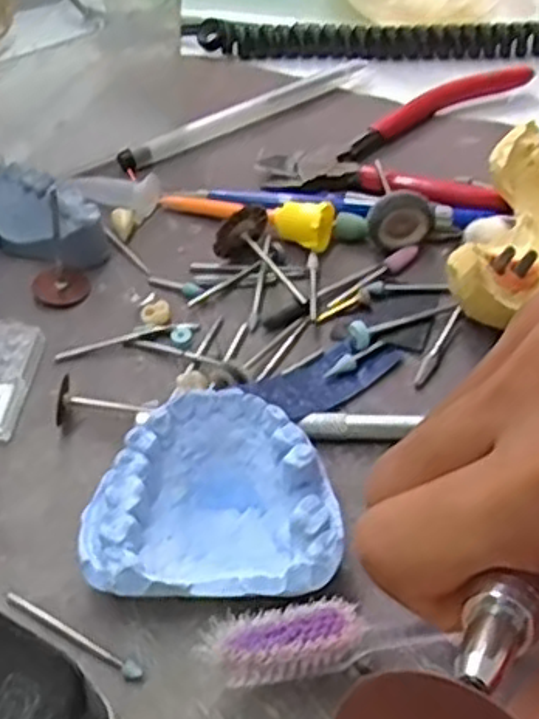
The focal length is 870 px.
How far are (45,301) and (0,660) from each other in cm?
17.2

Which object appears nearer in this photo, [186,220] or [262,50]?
[186,220]

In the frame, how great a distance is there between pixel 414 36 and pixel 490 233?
5.62 inches

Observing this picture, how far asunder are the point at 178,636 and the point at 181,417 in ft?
0.199

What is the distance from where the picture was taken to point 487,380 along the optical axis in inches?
6.84

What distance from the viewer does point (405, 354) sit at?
11.71 inches

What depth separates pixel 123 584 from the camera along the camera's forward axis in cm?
22.8

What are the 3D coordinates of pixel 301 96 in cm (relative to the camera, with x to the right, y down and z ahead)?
(1.4, -11.9, 39.6)

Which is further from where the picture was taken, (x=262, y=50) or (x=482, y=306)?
(x=262, y=50)

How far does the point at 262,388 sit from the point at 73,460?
2.54 inches

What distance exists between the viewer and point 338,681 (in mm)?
229

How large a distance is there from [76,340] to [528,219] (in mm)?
165

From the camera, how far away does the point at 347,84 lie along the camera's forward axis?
1.331 ft

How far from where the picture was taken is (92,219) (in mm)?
319

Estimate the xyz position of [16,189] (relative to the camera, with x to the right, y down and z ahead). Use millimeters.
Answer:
(-99, -66, 337)

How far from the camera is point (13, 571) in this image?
0.250 metres

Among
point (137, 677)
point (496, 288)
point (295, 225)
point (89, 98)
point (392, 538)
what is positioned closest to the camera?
point (392, 538)

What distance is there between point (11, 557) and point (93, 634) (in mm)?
37

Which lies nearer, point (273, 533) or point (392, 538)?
point (392, 538)

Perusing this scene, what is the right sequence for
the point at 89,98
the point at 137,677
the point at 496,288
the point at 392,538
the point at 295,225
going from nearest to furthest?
the point at 392,538 < the point at 137,677 < the point at 496,288 < the point at 295,225 < the point at 89,98

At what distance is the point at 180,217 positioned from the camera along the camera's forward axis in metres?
0.348

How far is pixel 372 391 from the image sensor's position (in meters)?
0.289

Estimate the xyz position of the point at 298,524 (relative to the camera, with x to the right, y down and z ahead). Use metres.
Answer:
(0.007, 0.043, 0.229)
